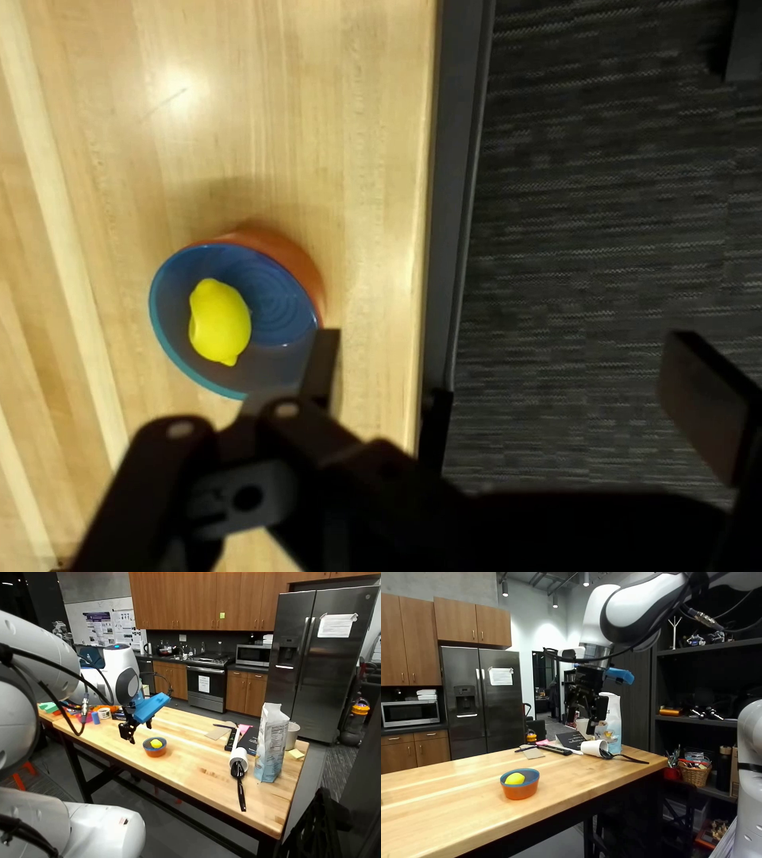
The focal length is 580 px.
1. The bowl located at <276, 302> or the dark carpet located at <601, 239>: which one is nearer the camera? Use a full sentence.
From the camera's viewpoint, the closer of the bowl located at <276, 302> and the dark carpet located at <601, 239> is the bowl.
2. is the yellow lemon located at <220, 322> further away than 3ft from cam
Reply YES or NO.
NO
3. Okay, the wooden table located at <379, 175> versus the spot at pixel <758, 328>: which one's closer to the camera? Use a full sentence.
Weighing the wooden table located at <379, 175> against the spot at pixel <758, 328> for camera distance, the nearer is the wooden table located at <379, 175>.
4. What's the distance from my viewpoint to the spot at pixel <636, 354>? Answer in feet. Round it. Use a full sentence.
The z-distance from the camera to the spot at pixel <636, 354> is 5ft.
